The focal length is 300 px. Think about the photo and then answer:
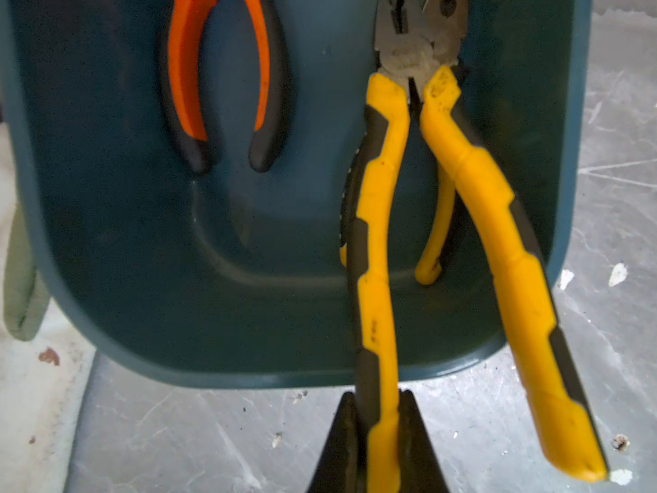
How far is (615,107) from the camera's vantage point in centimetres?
13.4

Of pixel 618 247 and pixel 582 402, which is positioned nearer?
pixel 582 402

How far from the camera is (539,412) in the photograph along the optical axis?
0.070m

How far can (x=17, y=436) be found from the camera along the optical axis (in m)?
0.188

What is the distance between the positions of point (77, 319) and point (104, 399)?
0.374 feet

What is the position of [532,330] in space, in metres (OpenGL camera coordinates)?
(0.052, -0.020, -0.071)

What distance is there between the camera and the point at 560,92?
76mm

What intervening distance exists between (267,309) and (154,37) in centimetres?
12.0

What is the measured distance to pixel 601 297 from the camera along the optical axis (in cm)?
14.9

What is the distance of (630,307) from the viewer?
148 millimetres

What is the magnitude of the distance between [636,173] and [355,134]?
0.151 metres

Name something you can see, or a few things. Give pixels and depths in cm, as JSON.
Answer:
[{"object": "dark teal plastic storage box", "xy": [133, 280], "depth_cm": 12.4}]

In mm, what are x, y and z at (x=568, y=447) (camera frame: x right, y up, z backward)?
(58, -45, -66)

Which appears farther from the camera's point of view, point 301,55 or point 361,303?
point 301,55

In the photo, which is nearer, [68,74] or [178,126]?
[68,74]

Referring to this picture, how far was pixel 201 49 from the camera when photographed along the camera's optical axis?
145 mm

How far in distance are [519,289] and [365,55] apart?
11.9 cm

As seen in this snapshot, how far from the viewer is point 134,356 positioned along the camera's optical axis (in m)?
0.105
